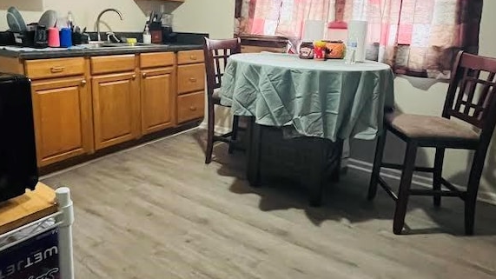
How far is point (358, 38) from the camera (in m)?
2.318
